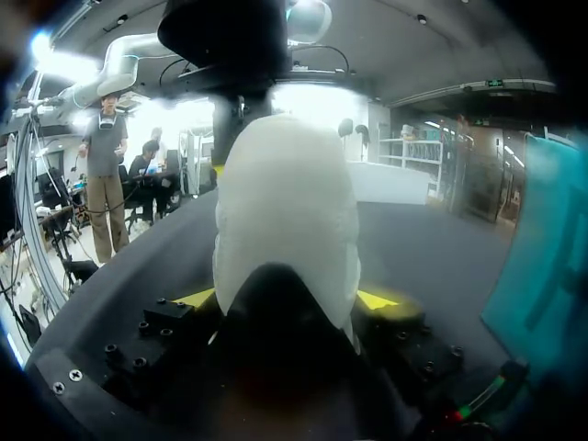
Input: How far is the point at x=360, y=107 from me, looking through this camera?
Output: About 4.07 m from the camera.
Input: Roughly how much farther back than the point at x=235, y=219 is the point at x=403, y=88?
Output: Close to 2.96 m.
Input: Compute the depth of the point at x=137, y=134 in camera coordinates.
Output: It's roughly 2.93 m from the lens.
